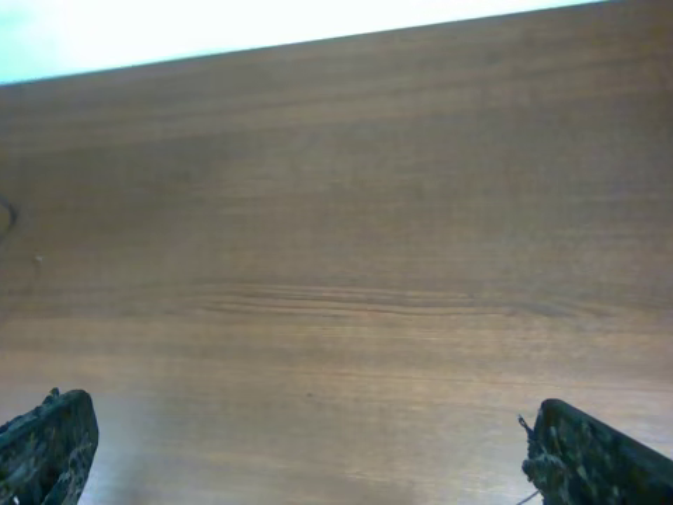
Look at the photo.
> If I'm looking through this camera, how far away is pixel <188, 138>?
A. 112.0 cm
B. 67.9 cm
B
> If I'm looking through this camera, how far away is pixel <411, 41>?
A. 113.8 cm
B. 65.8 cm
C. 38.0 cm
B
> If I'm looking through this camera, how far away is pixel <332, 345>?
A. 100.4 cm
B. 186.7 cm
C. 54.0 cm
C
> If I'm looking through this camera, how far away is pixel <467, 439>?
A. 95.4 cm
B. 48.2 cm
B
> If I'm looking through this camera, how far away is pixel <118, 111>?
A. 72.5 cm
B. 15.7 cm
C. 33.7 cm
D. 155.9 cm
A
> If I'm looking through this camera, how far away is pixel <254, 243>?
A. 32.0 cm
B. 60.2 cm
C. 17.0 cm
B
